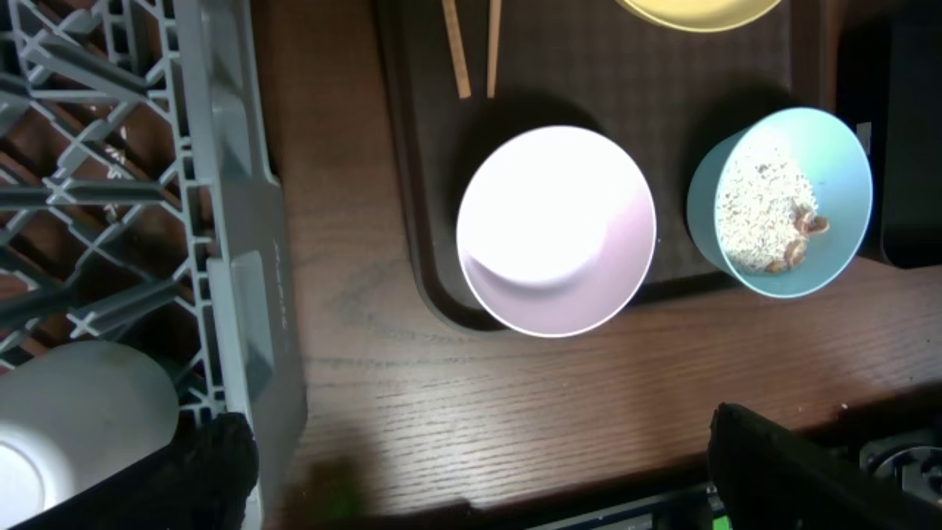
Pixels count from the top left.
relative position of the wooden chopstick seen at 492,44 wrt fingertips in gripper coords Answer: Right by 12 mm, up by 65 mm, forward by 253 mm.
The bowl seen at 557,227: left or right of the hand? Answer: Right.
How far does the TCP still need to travel forward to reach the level of the bowl seen at 557,227? Answer: 222 mm.
